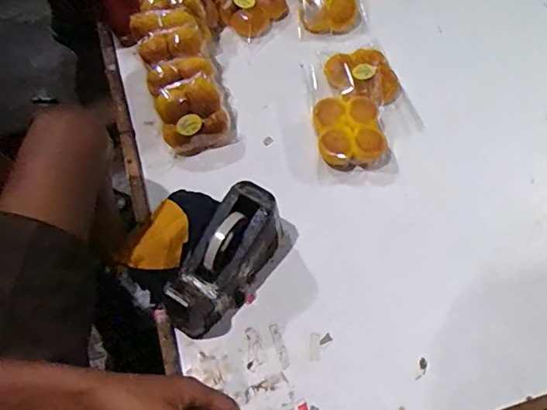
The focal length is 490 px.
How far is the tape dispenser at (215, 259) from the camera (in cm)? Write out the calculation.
Opposite edges: (269, 191), (179, 330)
Actual span: about 22.5 cm
Span in the image = sqrt((269 - 179)^2 + (330 - 191)^2) = 166 px
Depth = focal length * actual span / span in the image = 490 * 22.5 / 166 = 66.4 cm
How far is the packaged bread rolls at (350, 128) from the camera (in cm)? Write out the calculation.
Opposite edges: (315, 133), (384, 133)
Actual span: about 11.0 cm
Span in the image = 384 - 315 = 69 px
Depth = focal length * actual span / span in the image = 490 * 11.0 / 69 = 78.1 cm
